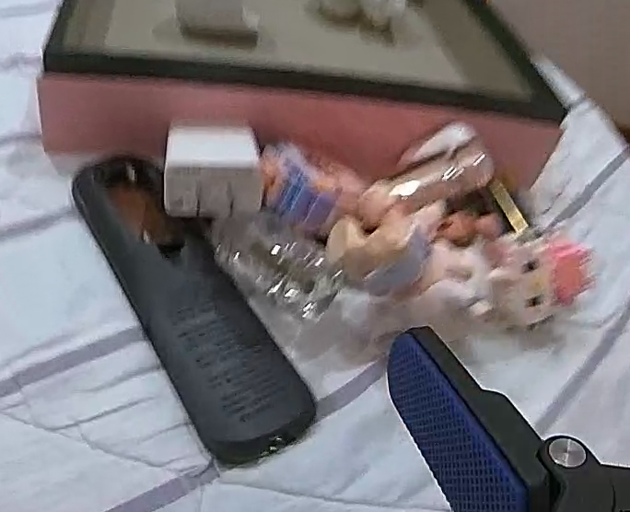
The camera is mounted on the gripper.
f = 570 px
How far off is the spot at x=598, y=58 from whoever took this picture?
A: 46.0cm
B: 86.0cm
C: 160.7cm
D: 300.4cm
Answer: C
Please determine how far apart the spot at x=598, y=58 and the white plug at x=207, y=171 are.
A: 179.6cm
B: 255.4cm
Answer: A
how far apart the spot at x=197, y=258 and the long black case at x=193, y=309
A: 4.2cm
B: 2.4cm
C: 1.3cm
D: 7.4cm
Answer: B
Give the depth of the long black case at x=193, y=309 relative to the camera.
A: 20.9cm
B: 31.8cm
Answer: A
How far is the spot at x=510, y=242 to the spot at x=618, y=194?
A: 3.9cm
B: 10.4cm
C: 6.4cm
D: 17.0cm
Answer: D
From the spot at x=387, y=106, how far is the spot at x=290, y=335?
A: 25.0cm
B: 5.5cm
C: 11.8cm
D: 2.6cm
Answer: C
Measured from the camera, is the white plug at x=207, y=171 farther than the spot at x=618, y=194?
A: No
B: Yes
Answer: A
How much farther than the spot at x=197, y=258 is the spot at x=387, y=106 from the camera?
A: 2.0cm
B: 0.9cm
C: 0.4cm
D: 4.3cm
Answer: D
